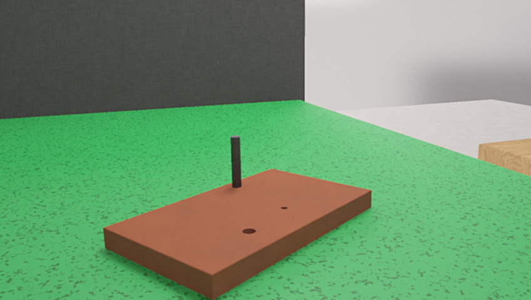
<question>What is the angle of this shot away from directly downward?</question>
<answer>76°</answer>
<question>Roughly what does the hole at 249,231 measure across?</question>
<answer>0.4 inches</answer>
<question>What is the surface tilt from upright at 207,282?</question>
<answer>0°</answer>
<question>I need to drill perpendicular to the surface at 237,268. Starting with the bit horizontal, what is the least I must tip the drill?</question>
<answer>0°</answer>
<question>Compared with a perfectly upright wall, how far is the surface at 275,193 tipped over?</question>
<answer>90°</answer>
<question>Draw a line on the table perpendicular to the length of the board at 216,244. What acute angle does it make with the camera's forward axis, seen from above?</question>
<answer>50°</answer>
